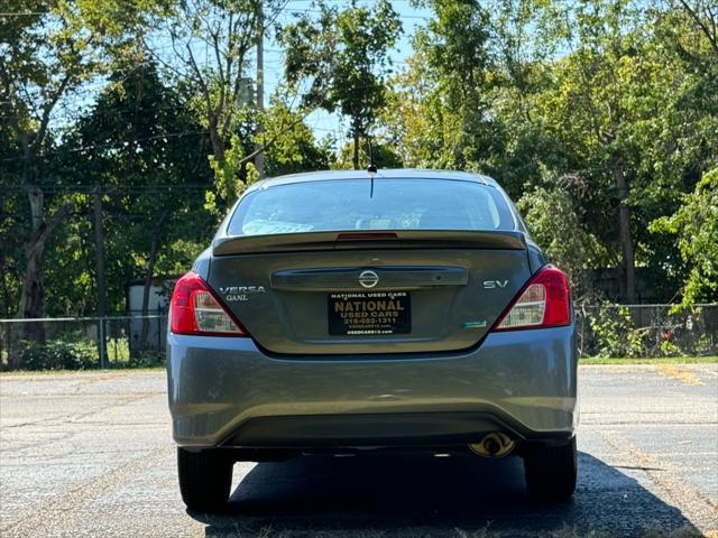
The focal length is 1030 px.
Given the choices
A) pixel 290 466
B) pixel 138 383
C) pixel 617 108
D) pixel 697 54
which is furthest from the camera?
pixel 617 108

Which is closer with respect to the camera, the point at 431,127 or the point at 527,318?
the point at 527,318

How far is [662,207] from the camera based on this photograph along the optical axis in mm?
33219

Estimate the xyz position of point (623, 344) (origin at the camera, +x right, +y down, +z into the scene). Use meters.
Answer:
(6.14, 1.76, 23.94)

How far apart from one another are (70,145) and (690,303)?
24.6 m

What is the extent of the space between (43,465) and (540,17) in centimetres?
3310

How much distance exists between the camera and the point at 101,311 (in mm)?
33094

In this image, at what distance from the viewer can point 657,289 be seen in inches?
1452

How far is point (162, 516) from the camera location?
17.3ft

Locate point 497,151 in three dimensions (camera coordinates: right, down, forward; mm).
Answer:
(4474, -3786, 33250)

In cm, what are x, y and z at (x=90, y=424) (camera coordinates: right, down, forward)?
(-257, 149, 984)

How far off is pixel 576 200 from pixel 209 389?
31372mm

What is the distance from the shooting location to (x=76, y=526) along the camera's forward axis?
5.09 m

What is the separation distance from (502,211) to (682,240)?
71.2ft

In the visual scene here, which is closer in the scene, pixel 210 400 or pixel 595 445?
pixel 210 400

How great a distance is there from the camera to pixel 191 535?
482cm

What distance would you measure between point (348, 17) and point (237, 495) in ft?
93.8

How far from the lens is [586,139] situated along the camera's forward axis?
36.6 metres

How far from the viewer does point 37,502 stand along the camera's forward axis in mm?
5754

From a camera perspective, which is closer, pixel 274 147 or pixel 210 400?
pixel 210 400

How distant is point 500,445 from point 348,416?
746 millimetres

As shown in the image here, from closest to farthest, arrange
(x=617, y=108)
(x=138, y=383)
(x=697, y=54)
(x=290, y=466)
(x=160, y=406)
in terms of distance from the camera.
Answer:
(x=290, y=466)
(x=160, y=406)
(x=138, y=383)
(x=697, y=54)
(x=617, y=108)

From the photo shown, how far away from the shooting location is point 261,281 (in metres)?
4.55
